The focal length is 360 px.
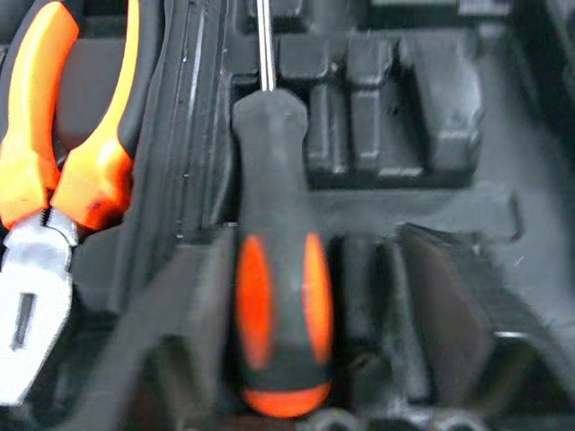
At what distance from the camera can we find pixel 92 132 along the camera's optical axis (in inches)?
4.27

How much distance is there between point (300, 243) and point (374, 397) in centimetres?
4.2

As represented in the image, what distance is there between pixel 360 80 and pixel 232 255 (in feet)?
0.228

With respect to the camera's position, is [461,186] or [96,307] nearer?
[96,307]

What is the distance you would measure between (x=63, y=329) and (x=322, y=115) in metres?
0.096

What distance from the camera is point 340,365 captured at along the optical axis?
0.092 meters

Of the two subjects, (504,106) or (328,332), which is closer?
(328,332)

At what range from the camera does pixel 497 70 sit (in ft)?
0.442

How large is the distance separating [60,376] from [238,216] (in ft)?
0.206

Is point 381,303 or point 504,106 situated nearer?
point 381,303

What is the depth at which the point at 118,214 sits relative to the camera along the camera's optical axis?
0.105 meters

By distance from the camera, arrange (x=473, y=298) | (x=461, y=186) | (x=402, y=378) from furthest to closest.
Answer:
(x=461, y=186), (x=402, y=378), (x=473, y=298)

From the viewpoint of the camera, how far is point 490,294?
0.218 feet

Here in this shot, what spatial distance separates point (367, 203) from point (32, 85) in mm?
116

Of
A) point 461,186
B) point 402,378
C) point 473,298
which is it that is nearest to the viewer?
point 473,298

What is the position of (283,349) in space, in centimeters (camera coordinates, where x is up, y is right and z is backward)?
(-3.0, -0.1, -7.9)

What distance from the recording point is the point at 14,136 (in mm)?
107

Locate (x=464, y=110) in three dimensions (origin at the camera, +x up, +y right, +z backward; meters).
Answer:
(0.033, 0.056, -0.110)

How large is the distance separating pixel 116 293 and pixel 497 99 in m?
0.144

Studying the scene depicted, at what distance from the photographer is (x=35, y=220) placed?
3.93 inches

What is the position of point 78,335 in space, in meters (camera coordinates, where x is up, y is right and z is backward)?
(-0.033, -0.057, -0.096)

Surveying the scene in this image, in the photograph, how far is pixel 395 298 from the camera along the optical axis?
0.319 ft

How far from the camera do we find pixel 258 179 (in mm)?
101
